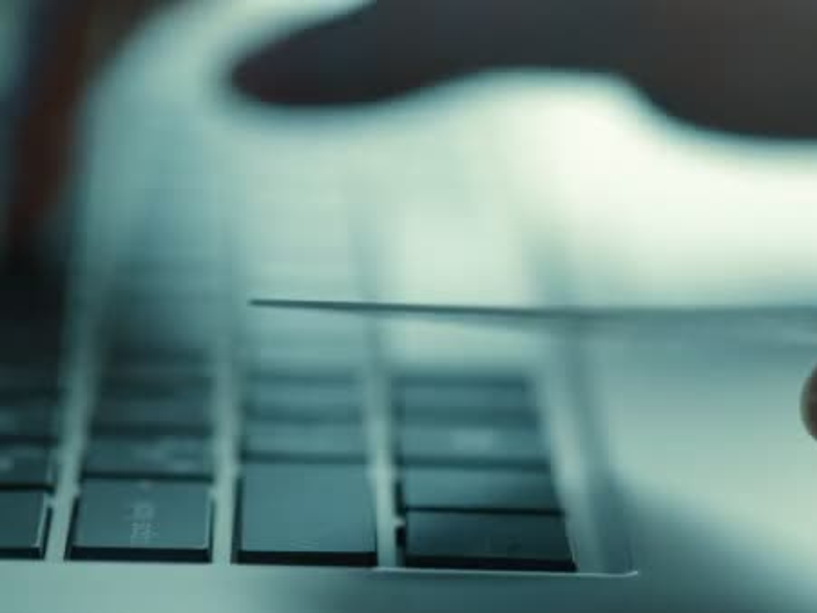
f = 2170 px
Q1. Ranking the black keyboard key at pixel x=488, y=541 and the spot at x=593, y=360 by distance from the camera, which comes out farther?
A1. the spot at x=593, y=360

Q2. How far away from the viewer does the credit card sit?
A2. around 208 mm

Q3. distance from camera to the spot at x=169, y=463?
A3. around 219 mm

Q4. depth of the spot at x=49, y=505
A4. around 208 mm

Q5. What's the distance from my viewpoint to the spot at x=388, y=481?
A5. around 223 mm

